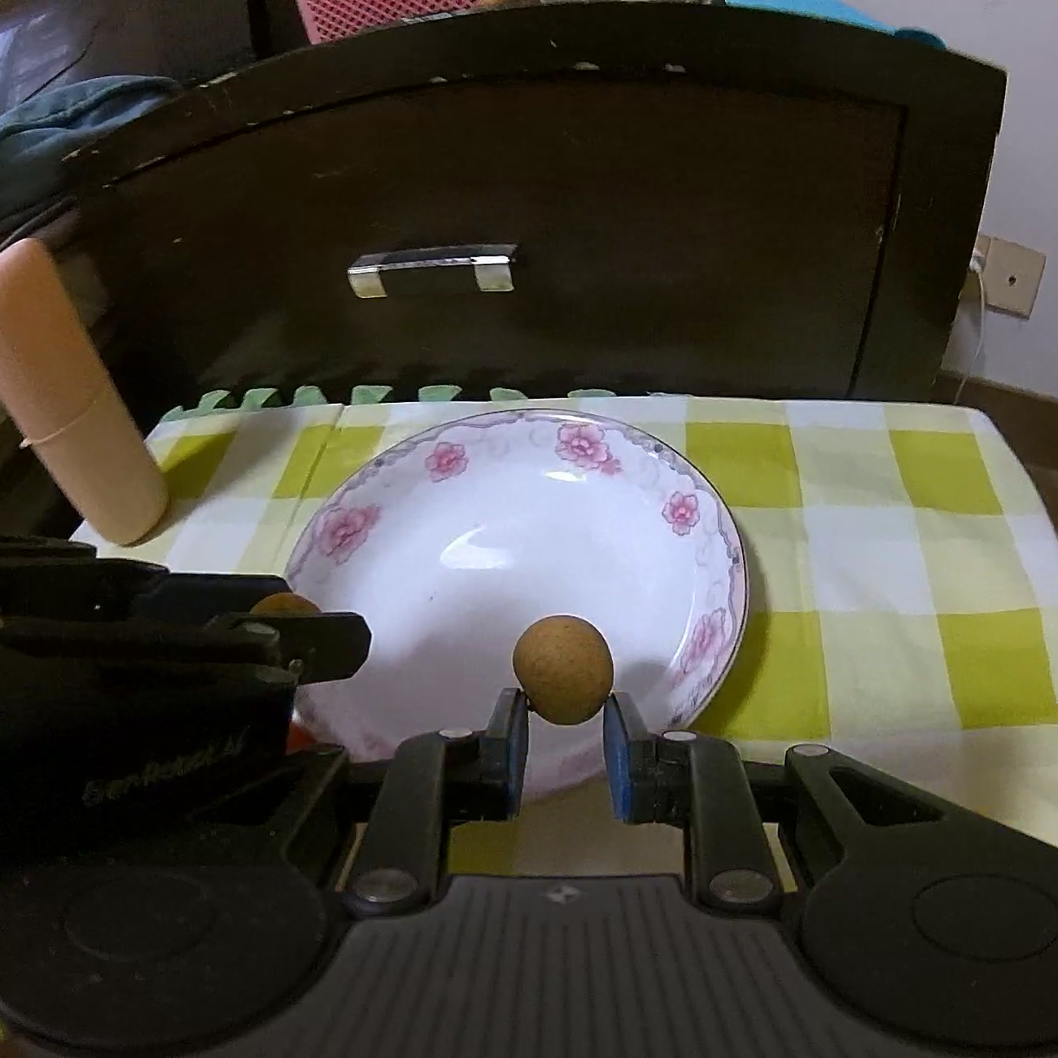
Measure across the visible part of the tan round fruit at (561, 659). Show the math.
Actual span: about 2.7 cm
Opposite edges: (541, 619), (590, 718)
Apparent span = sqrt((590 - 541)^2 + (718 - 619)^2) = 110 px
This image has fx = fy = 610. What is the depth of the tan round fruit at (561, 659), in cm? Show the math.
Distance = focal length * actual span / apparent span = 610 * 2.7 / 110 = 15.0 cm
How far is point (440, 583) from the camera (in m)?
0.257
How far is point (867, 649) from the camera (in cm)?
22.3
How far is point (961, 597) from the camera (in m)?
0.227
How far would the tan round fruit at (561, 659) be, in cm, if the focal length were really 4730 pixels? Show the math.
Distance = focal length * actual span / apparent span = 4730 * 2.7 / 110 = 116.1 cm
